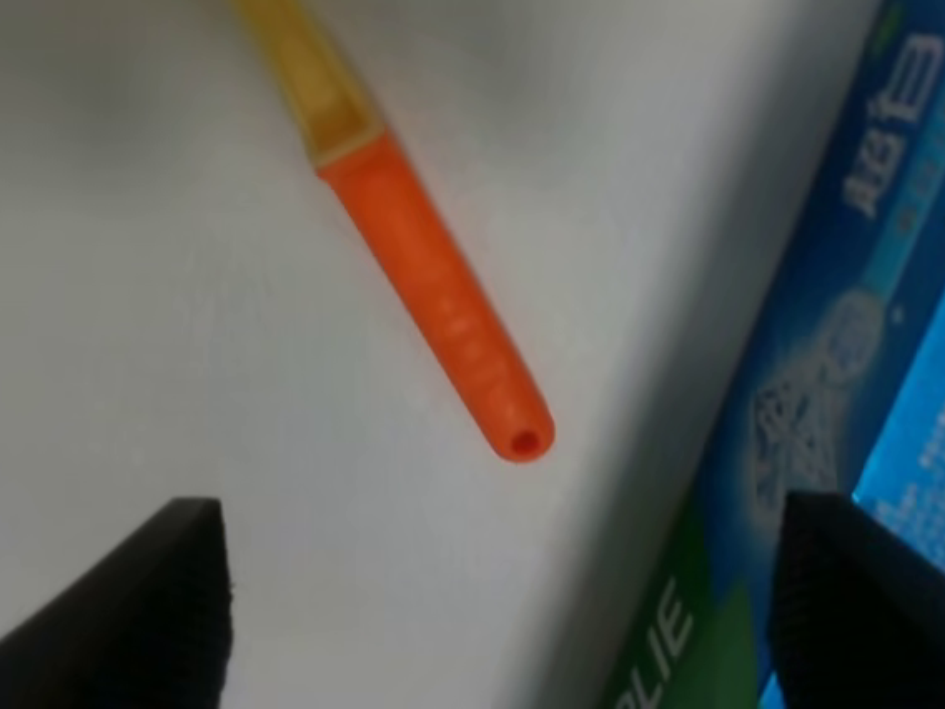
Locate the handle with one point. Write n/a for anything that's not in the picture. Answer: [443, 312]
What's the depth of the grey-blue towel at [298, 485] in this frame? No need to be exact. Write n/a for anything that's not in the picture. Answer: n/a
